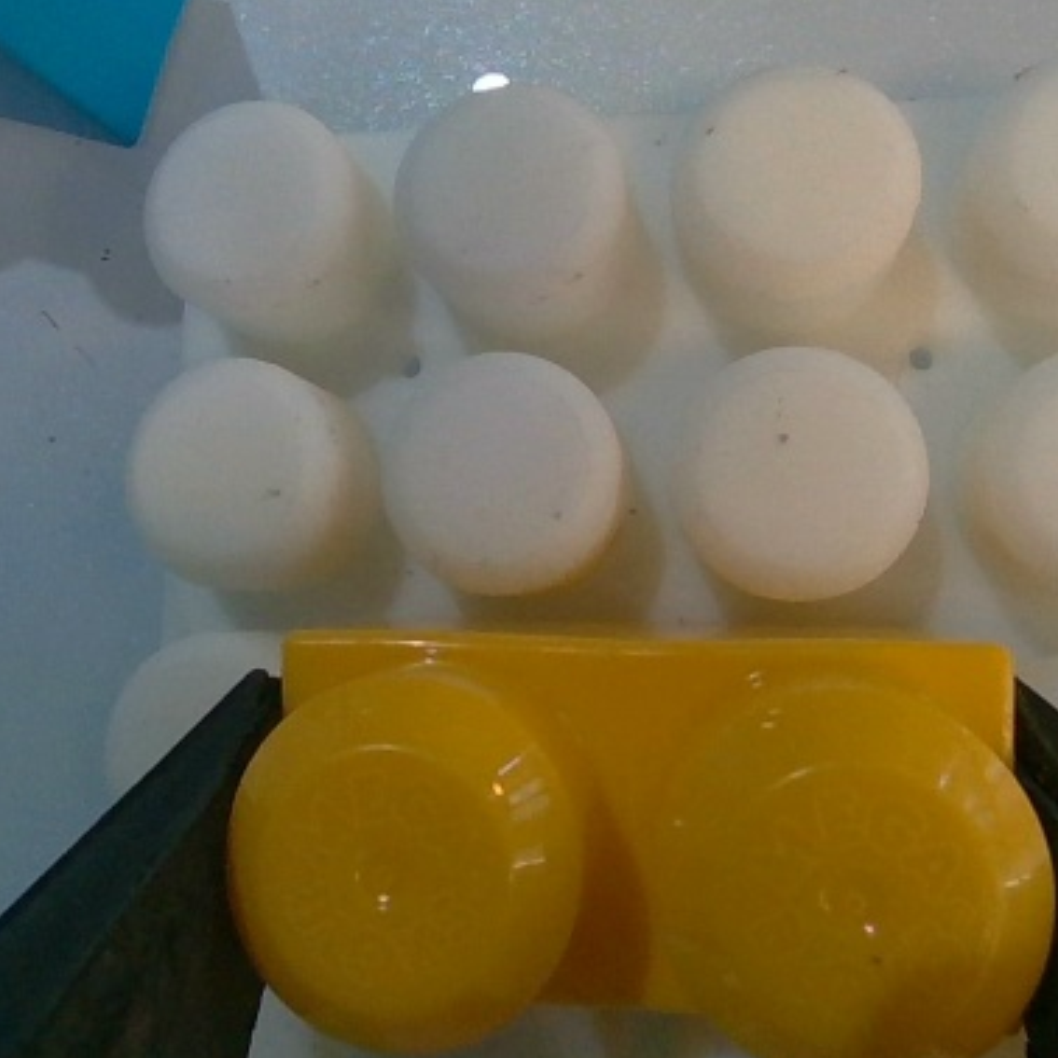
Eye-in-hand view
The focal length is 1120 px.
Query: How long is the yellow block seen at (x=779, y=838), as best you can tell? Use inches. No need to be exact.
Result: Around 2 inches, longest side.
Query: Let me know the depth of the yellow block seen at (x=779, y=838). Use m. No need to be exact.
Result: Depth: 0.07 meters.
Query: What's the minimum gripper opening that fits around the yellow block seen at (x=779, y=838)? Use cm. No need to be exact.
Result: About 3 centimeters across.
